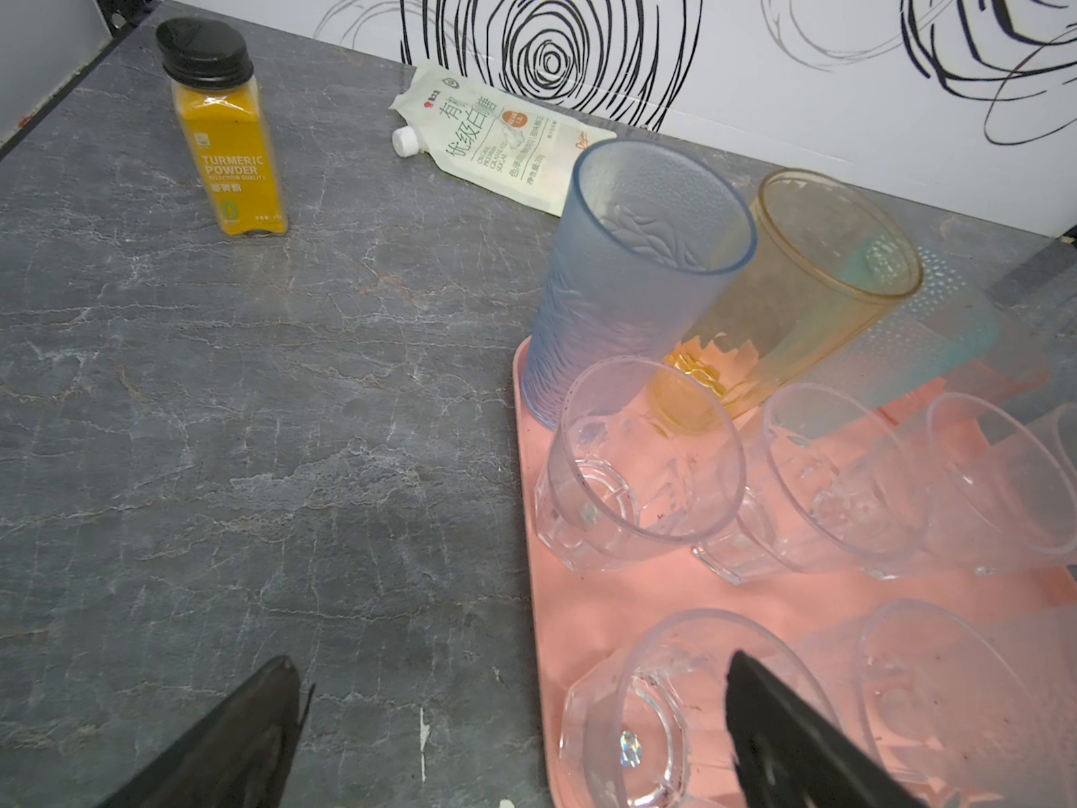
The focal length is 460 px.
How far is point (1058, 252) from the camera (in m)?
0.587
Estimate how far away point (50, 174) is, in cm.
31.2
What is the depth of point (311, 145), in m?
0.383
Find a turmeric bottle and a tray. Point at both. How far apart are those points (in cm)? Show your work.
Turmeric bottle: at (203, 46), depth ≈ 24.0 cm
Tray: at (593, 610), depth ≈ 24.6 cm
Difference in the image plane ≈ 34.7 cm
Depth difference = 24.6 − 24.0 = 0.6 cm
Straight-line distance = √(difference in the image plane² + depth difference²) = √(34.7² + 0.6²) = 34.7 cm
